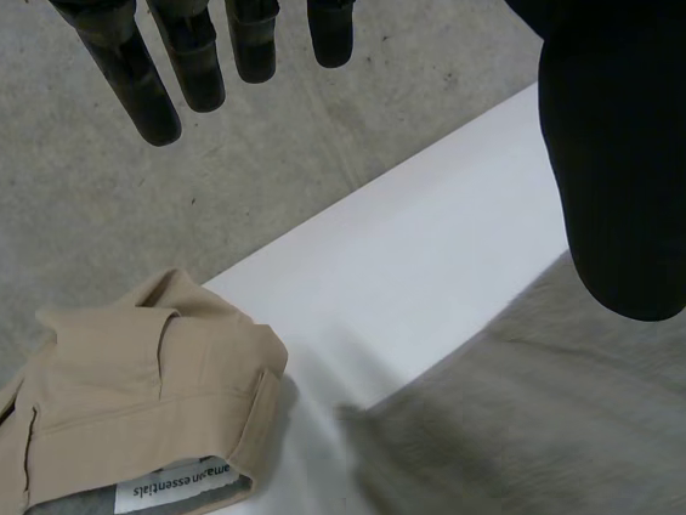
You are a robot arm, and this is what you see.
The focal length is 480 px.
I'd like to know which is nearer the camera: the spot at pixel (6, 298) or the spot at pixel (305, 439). The spot at pixel (305, 439)
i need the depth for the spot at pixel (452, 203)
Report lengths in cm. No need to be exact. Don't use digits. Forty-six centimetres
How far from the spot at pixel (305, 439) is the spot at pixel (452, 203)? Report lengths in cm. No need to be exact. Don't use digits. Twenty-eight centimetres
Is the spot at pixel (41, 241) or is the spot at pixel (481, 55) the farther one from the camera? The spot at pixel (481, 55)
